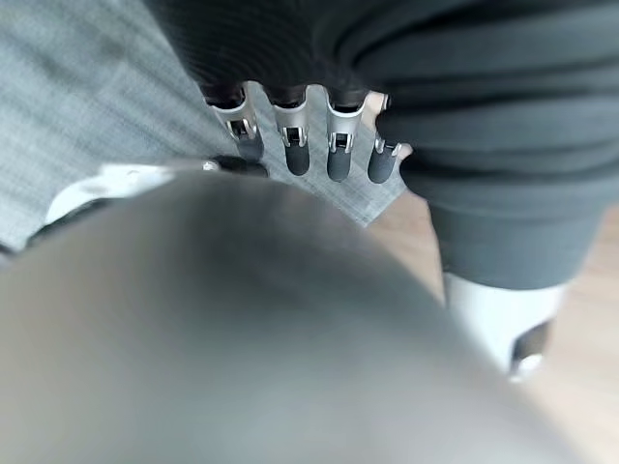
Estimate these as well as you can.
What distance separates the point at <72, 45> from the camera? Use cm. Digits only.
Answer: 43.2
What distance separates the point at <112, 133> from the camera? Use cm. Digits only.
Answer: 47.1
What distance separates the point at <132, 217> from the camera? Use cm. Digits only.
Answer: 10.6
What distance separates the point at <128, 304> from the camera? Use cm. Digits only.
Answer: 7.7
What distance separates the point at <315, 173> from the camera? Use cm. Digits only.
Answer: 58.5
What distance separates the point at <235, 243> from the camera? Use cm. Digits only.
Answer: 10.2
